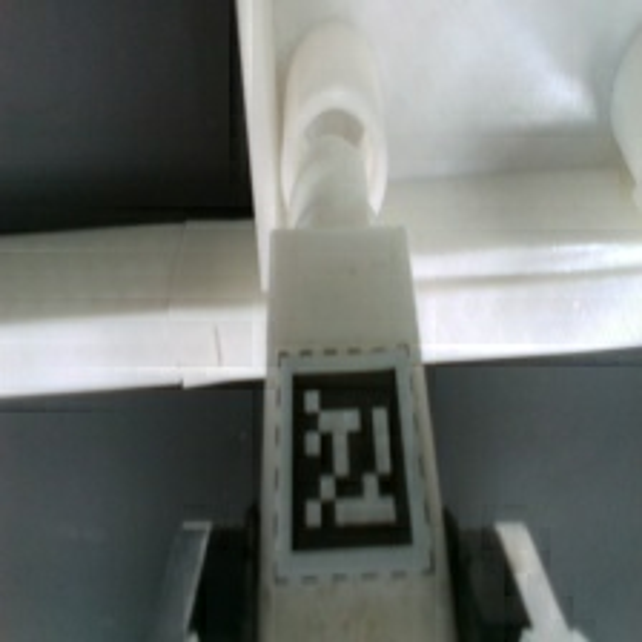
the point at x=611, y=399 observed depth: 22.5 centimetres.
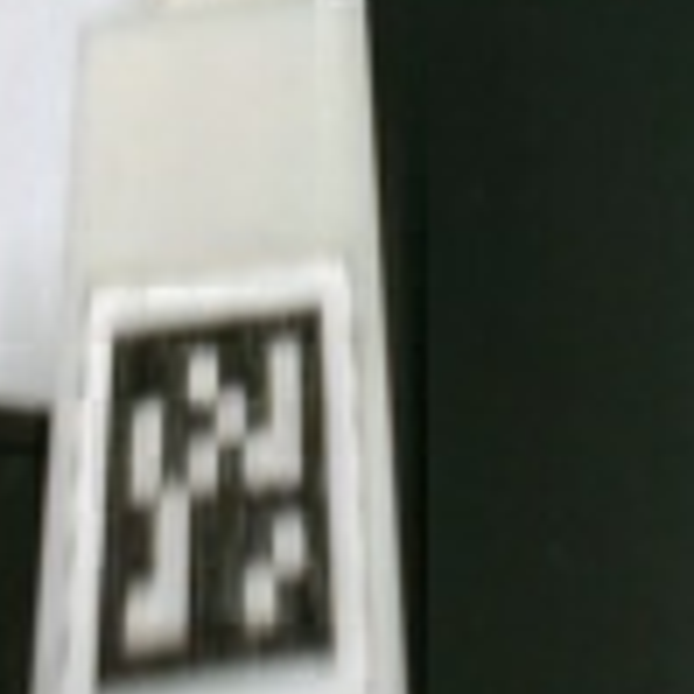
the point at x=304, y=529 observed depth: 9.5 centimetres.
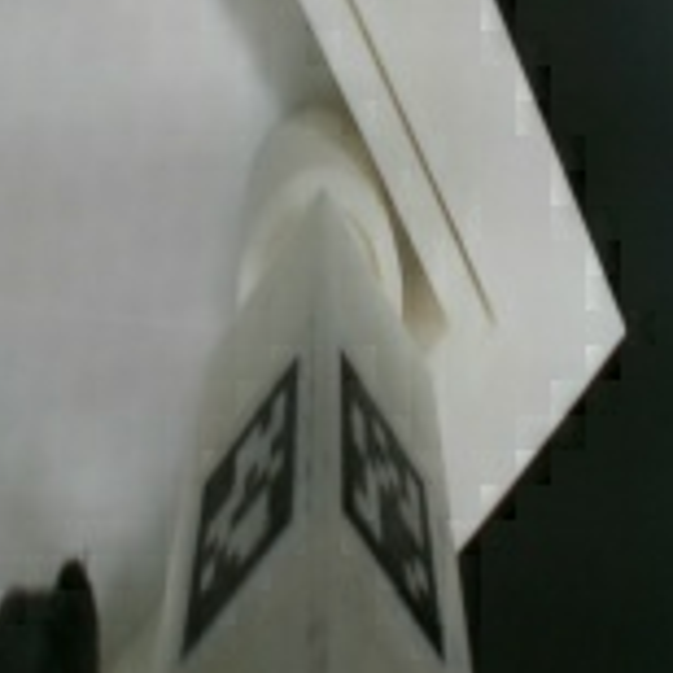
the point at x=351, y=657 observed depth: 7.4 centimetres.
